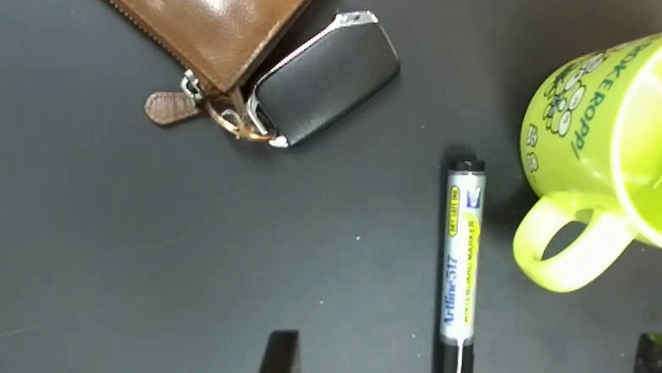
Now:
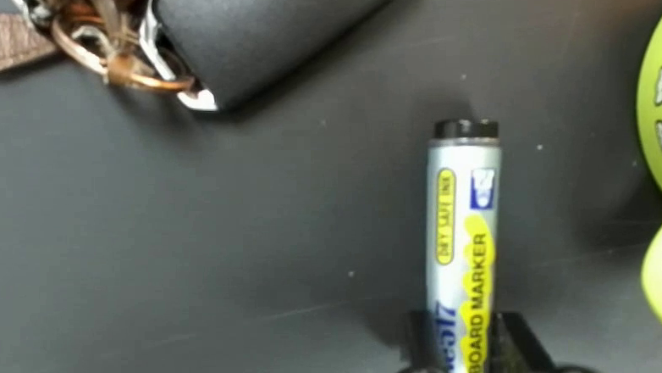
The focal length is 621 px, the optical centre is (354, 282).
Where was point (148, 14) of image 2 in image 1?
[252, 96]
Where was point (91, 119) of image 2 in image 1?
[215, 149]
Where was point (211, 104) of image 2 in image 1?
[284, 143]
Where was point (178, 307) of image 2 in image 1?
[259, 255]
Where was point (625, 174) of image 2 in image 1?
[513, 182]
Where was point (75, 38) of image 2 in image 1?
[222, 115]
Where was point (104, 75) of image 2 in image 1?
[236, 135]
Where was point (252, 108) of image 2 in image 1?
[305, 144]
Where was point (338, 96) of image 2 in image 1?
[352, 137]
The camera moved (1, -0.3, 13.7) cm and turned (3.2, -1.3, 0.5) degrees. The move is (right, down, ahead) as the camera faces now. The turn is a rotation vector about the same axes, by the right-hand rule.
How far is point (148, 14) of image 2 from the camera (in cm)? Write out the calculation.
Same point in image 1: (252, 96)
Lens distortion: small
Corrected for the turn = (252, 96) rotated by (-3.2, 1.3, -0.5) degrees = (266, 135)
Disparity in y = 135 - 14 = 121 px
Pixels from centre = 135 - 282 = -147 px
Depth = (focal length * move down - pixels from centre * move ahead) / disparity = (621 * (-0.3) - (-147) * 13.7) / 121 = (-186.3 - (-2013.9)) / 121 = 1827.6 / 121 = 15.1 cm
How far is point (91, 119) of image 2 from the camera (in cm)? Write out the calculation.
Same point in image 1: (215, 149)
Lens distortion: small
Corrected for the turn = (215, 149) rotated by (-3.2, 1.3, -0.5) degrees = (230, 187)
Disparity in x = 230 - 91 = 139 px
Pixels from centre = 230 - 354 = -124 px
Depth = (focal length * move right - pixels from centre * move ahead) / disparity = (621 * 1 - (-124) * 13.7) / 139 = (621 - (-1698.8)) / 139 = 2319.8 / 139 = 16.7 cm
